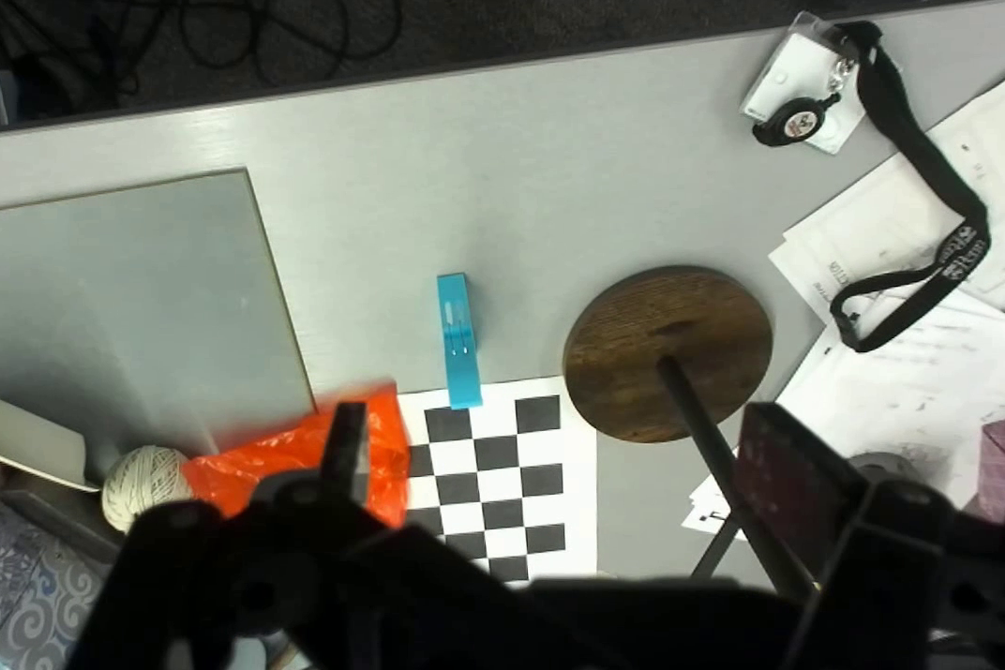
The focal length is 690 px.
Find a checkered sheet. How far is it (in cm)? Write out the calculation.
Location: (504, 485)
Opposite edges: (410, 489), (595, 473)
Span in the image = sqrt((595 - 410)^2 + (489 - 473)^2) = 186 px
Actual span ≈ 17.6 cm
Depth = focal length * actual span / span in the image = 690 * 17.6 / 186 = 65.3 cm
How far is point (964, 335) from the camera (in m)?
0.56
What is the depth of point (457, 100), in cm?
47.8
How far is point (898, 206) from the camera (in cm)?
50.6
